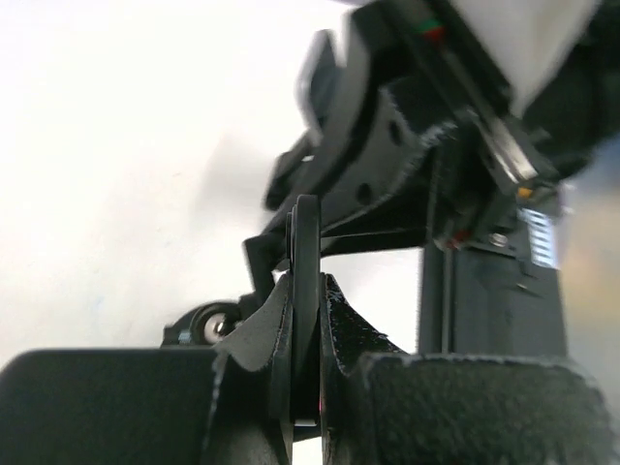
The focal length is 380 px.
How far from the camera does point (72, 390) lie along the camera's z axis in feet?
0.105

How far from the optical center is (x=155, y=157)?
1.293 ft

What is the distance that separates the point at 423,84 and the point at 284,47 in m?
0.412

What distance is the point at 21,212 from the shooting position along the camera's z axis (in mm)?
350

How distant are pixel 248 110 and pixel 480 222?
351 millimetres

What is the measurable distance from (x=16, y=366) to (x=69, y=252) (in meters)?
0.367

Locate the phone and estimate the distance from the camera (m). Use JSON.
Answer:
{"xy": [307, 252], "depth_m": 0.117}

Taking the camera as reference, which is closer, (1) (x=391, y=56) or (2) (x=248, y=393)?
(2) (x=248, y=393)

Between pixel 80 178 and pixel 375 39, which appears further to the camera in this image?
pixel 80 178

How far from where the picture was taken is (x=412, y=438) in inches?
1.17

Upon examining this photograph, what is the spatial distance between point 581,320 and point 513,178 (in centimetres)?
39.8

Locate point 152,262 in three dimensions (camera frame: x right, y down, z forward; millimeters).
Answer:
(-149, 22, 355)

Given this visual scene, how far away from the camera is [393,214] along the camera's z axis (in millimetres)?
164

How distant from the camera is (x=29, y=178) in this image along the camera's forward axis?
0.362m

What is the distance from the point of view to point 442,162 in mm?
124

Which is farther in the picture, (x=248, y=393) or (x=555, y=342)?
(x=555, y=342)

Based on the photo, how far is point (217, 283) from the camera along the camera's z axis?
358 mm

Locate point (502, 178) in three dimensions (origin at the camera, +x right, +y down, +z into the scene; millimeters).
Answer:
(55, -17, 109)
